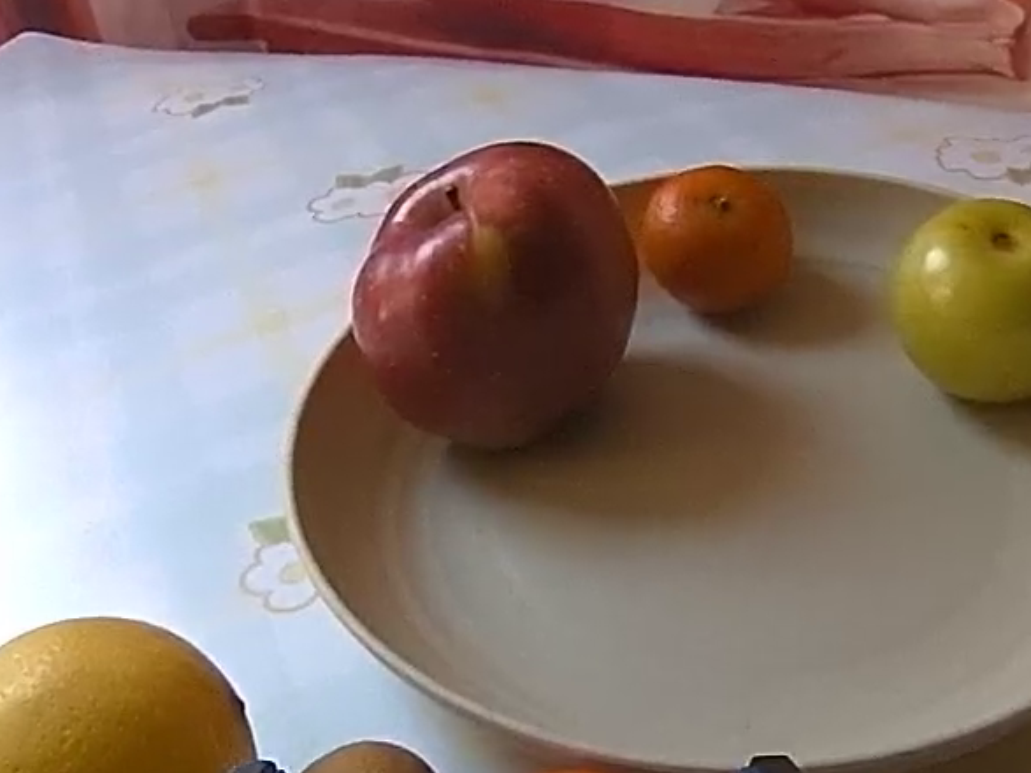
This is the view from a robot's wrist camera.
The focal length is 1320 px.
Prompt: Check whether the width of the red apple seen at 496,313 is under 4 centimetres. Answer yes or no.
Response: No.

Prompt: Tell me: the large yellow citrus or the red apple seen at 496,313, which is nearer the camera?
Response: The large yellow citrus.

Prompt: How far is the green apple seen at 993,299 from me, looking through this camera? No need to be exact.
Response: Approximately 27 centimetres.

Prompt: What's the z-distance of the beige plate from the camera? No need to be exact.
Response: Approximately 25 centimetres.

